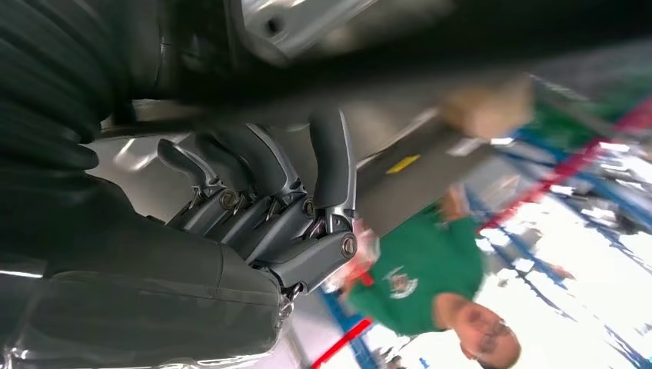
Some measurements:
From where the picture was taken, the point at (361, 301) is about 106.0cm away.
